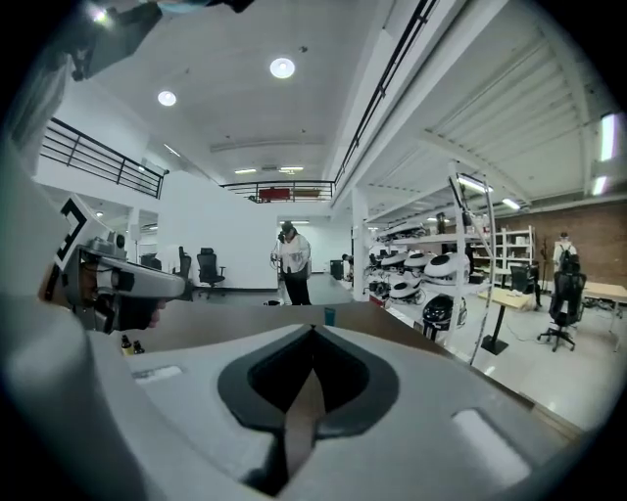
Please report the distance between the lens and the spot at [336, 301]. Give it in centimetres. Around 289.9 cm.
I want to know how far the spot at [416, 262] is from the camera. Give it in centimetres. Around 142.8 cm.
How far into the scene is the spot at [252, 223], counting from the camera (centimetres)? The camera is 349.7 cm from the spot at [252, 223].
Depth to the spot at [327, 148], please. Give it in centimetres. It's about 579.4 cm away.
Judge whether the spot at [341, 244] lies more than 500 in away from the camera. no
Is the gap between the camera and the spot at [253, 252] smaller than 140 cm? no
